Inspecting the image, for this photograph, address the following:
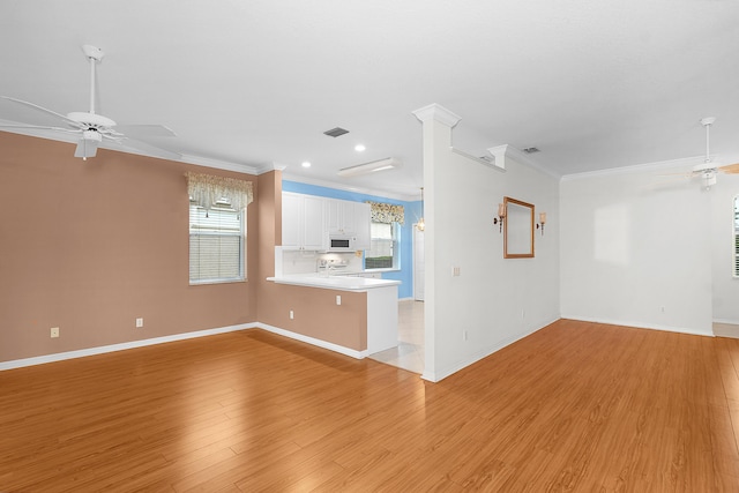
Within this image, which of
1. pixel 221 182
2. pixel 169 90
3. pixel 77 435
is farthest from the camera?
pixel 221 182

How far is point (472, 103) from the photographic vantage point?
10.8ft

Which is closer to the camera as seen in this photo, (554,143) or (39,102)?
(39,102)

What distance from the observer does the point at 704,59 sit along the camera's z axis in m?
2.51

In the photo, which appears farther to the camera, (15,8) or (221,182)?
(221,182)

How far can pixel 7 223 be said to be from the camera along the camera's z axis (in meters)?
3.79

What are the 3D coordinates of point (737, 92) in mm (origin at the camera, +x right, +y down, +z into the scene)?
(3310, -1382, 3045)

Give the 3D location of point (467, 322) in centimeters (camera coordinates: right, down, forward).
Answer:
(112, 87, 388)

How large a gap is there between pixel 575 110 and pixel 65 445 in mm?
5125

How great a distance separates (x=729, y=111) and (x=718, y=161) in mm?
2394

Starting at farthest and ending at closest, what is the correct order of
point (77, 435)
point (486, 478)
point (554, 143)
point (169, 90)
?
point (554, 143) → point (169, 90) → point (77, 435) → point (486, 478)

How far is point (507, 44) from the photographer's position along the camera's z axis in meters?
2.33

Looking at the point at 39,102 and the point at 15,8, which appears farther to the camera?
the point at 39,102

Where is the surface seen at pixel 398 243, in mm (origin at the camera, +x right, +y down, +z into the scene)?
(770, -91, 8852)

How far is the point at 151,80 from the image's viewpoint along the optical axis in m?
2.84

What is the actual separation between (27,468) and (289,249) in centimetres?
415

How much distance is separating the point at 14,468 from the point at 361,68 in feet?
11.5

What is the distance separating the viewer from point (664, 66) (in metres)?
2.61

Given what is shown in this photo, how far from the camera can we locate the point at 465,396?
10.0 ft

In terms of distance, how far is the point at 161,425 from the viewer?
8.45 feet

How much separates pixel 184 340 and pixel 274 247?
1.90 metres

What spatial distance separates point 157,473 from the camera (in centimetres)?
201

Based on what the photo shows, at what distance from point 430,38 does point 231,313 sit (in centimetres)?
497
